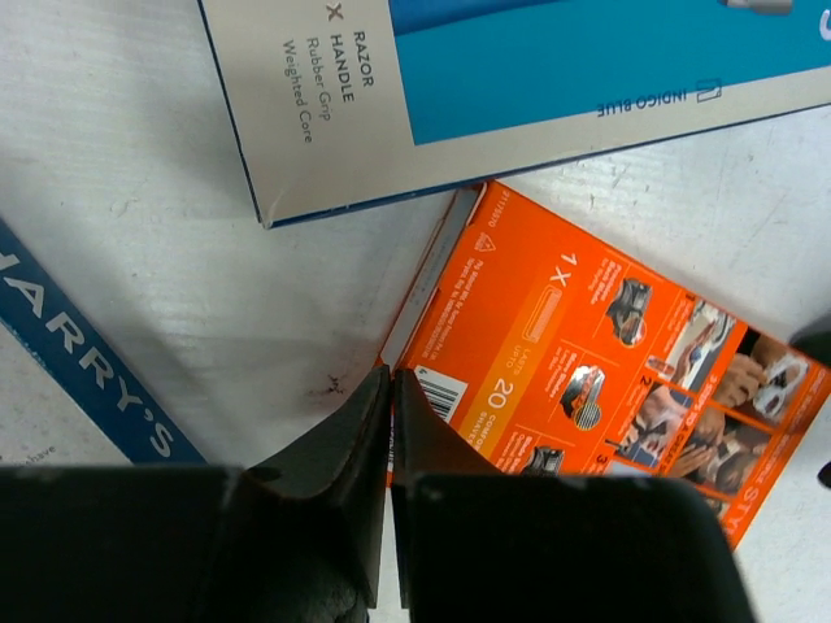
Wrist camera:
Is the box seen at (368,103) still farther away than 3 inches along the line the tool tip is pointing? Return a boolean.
false
